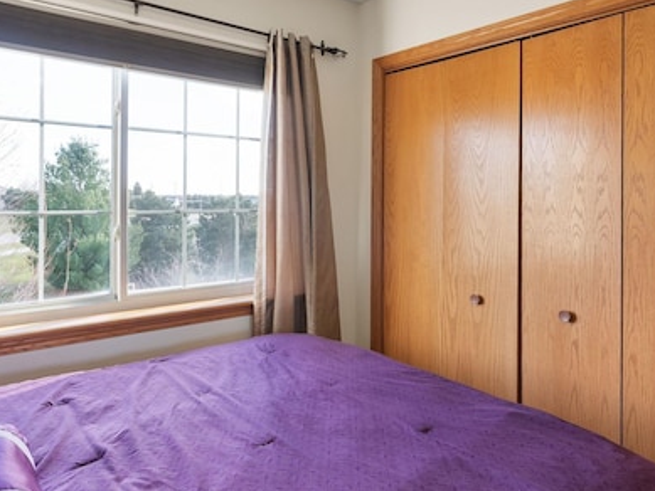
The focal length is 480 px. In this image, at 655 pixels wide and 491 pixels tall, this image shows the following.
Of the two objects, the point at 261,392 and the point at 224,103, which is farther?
the point at 224,103

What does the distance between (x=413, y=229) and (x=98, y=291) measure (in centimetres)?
162

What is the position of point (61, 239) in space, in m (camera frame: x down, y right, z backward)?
(-0.03, -1.15, -2.02)

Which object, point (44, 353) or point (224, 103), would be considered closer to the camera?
point (44, 353)

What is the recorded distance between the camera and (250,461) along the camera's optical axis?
118cm

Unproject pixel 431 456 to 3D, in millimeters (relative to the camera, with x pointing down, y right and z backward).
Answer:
(501, 246, -1205)

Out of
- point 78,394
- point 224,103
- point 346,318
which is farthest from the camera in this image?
point 346,318

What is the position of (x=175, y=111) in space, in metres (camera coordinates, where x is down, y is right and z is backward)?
(-0.66, -0.75, -2.30)

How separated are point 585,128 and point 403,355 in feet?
4.84

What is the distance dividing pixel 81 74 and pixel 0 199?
63cm

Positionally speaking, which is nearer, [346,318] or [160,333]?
[160,333]

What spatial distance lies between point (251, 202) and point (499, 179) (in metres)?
1.27

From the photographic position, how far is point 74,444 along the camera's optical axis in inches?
48.2

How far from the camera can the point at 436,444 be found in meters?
1.26

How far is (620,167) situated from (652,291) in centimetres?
48

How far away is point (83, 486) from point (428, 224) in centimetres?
196

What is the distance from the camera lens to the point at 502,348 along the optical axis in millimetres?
2306

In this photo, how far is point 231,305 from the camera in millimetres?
2402

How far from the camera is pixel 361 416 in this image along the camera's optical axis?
1420 mm

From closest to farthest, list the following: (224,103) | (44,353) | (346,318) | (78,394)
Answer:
(78,394), (44,353), (224,103), (346,318)

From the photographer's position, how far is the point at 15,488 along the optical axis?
859mm

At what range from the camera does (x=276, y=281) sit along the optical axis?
8.12 feet

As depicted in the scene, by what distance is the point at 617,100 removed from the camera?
1.89 metres
